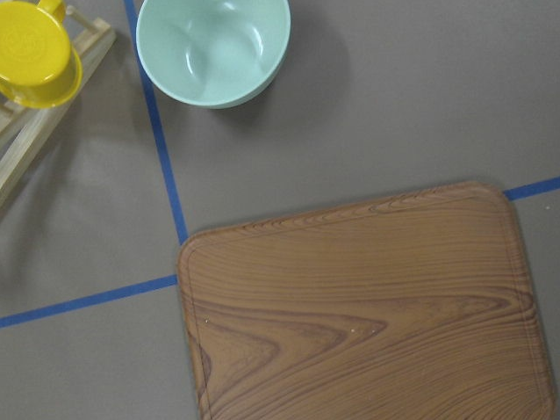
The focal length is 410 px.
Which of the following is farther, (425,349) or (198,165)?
(198,165)

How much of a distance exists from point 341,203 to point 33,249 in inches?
12.43

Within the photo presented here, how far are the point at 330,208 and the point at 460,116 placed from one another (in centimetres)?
14.2

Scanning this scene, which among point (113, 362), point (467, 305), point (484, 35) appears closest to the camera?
point (467, 305)

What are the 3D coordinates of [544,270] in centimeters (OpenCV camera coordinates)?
(22.4, 5.1, 34.4)

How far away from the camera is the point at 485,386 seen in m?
0.336

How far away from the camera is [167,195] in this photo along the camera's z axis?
0.401 m

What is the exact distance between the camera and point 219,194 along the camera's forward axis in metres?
0.393

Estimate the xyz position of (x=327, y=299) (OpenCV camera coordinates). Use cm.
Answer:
(4.2, 7.8, 35.7)

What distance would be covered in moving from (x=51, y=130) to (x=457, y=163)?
39.7cm

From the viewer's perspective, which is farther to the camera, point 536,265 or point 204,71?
point 204,71

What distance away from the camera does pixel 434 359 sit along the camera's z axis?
342 millimetres

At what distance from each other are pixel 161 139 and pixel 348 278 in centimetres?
22.5

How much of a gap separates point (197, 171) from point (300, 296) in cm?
15.6

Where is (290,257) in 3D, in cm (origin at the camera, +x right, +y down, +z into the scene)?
(1.0, 4.3, 36.6)

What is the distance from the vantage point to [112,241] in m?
0.406

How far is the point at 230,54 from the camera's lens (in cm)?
39.6

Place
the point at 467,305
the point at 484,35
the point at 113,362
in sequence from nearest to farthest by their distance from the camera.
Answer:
the point at 467,305 → the point at 484,35 → the point at 113,362

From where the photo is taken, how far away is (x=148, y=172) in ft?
1.333

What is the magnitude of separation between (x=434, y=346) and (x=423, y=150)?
17.0 centimetres

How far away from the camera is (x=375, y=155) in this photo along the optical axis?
0.374 meters

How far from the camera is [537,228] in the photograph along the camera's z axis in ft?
1.141

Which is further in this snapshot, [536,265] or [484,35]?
[484,35]
